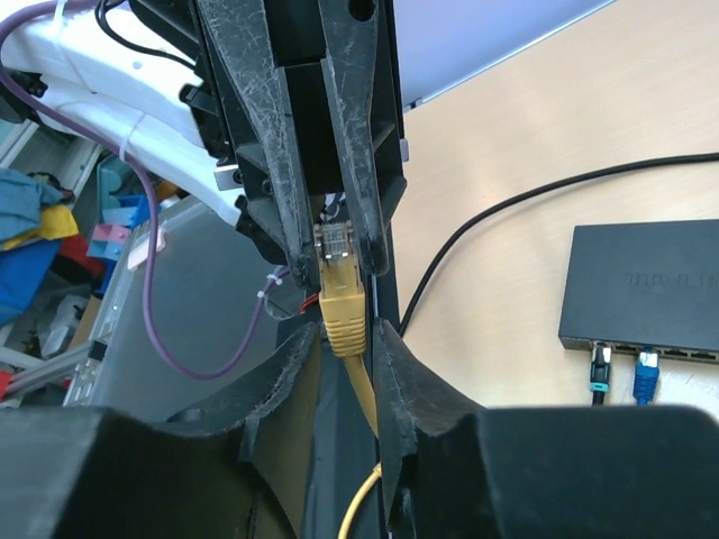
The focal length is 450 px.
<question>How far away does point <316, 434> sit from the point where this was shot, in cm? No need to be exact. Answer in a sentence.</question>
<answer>The estimated depth of point <316, 434> from the camera is 42 cm.</answer>
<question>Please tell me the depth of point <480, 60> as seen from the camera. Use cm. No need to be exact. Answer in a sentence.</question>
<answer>The estimated depth of point <480, 60> from the camera is 63 cm.</answer>
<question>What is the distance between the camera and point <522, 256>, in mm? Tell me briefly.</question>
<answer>Along the camera's viewing axis, point <522, 256> is 401 mm out.</answer>
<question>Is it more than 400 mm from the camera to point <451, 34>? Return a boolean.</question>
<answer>True</answer>
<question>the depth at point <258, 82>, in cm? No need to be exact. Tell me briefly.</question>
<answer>The distance from the camera to point <258, 82> is 12 cm.</answer>
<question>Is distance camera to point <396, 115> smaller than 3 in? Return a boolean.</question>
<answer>False</answer>
